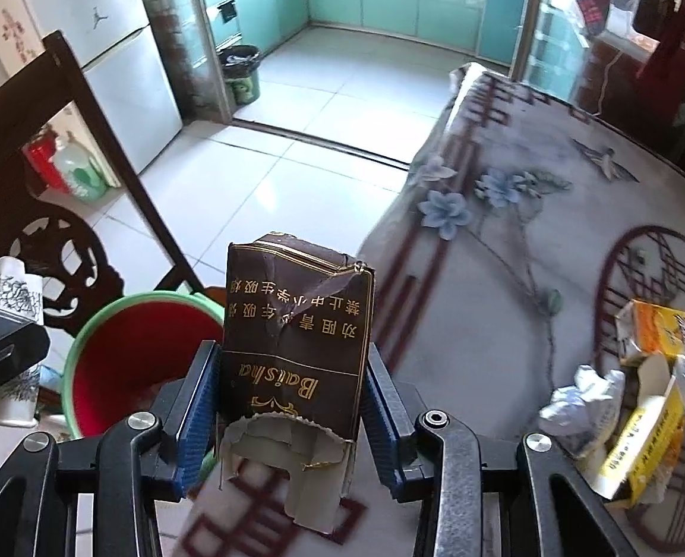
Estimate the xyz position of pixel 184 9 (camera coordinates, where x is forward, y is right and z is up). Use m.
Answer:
(1.145, -0.637, 1.157)

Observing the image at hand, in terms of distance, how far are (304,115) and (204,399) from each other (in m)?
1.790

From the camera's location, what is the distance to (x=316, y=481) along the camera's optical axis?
3.95 inches

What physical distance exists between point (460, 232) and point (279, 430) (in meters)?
0.308

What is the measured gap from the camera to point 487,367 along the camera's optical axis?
29.0 centimetres

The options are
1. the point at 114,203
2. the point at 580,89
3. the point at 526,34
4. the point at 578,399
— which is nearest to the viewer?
the point at 578,399

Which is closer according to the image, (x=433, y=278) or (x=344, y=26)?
(x=433, y=278)

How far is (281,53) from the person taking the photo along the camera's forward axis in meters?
2.065

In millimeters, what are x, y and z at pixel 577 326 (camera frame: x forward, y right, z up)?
(307, 236, -51)

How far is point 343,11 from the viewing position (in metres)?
2.158

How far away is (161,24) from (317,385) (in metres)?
1.840

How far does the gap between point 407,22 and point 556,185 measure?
234.5 cm

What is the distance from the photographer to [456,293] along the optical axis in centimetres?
32.5

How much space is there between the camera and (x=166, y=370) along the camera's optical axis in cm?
48.2

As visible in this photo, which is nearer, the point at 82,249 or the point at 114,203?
the point at 82,249

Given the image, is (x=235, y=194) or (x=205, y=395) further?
(x=235, y=194)

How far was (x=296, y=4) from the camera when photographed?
204.4 cm

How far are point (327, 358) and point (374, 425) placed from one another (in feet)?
0.078

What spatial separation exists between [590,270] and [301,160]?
133.2 centimetres

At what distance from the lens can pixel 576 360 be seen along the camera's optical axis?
0.290 metres

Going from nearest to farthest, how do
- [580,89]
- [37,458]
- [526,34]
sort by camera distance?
[37,458]
[526,34]
[580,89]

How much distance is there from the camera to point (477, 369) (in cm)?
28.9

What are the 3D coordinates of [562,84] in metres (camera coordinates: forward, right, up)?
(0.896, 0.737, 0.588)
